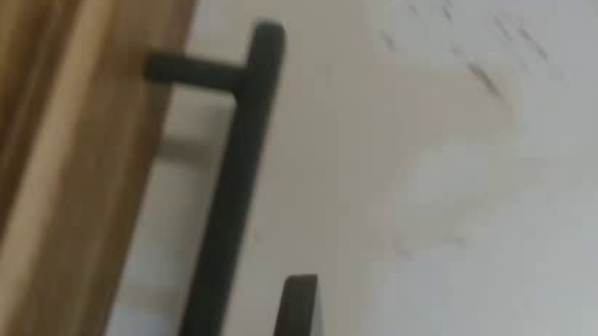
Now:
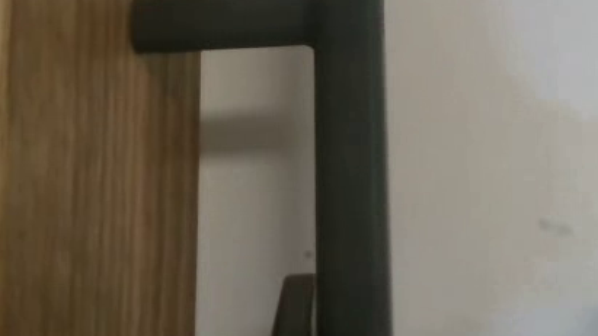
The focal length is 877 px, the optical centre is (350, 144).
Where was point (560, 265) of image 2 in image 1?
[399, 271]
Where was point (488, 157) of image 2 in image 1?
[372, 203]
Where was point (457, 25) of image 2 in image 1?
[372, 126]
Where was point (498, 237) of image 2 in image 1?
[367, 248]
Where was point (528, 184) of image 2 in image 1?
[392, 222]
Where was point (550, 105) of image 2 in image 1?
[414, 182]
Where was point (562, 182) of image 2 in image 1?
[410, 225]
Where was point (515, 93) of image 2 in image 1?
[396, 171]
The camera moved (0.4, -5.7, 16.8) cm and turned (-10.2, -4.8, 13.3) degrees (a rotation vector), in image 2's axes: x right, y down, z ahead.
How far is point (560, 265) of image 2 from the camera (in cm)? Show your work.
Same point in image 1: (399, 271)
Lens distortion: small
Without the rotation = (399, 271) rotated by (10.2, 4.8, -13.3) degrees = (482, 93)
Shift in y = 93 − 265 = -172 px
Pixels from centre = 93 − 144 = -51 px
Depth = (focal length × move down − pixels from centre × move ahead) ÷ shift = (877 × (-5.7) − (-51) × 16.8) ÷ (-172) = (-4998.9 − (-856.8)) ÷ (-172) = -4142.1 ÷ (-172) = 24.1 cm
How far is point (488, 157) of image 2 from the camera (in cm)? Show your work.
Same point in image 1: (372, 203)
Lens distortion: small
Without the rotation = (372, 203) rotated by (10.2, 4.8, -13.3) degrees = (441, 32)
Shift in y = 32 − 157 = -125 px
Pixels from centre = 32 − 144 = -112 px
Depth = (focal length × move down − pixels from centre × move ahead) ÷ shift = (877 × (-5.7) − (-112) × 16.8) ÷ (-125) = (-4998.9 − (-1881.6)) ÷ (-125) = -3117.3 ÷ (-125) = 24.9 cm
